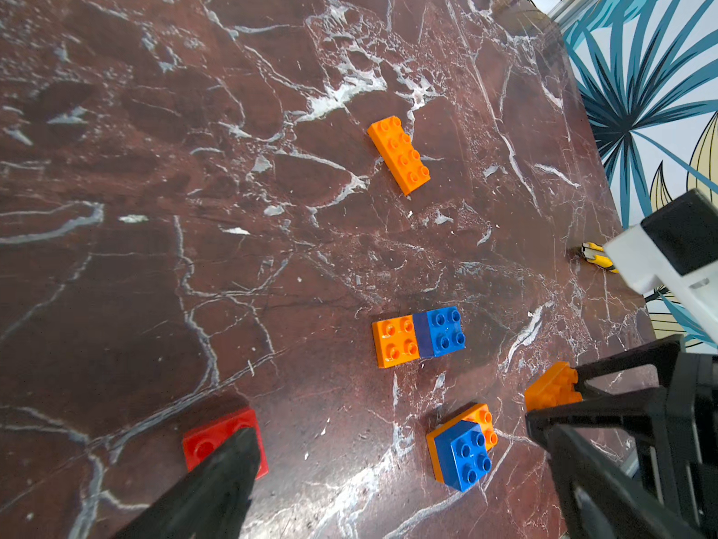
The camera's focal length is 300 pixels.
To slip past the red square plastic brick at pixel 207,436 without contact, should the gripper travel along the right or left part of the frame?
right
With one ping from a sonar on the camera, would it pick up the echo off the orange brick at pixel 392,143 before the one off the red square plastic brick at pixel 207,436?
no
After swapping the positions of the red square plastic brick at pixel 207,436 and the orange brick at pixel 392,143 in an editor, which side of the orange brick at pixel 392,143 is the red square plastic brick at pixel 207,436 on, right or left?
right
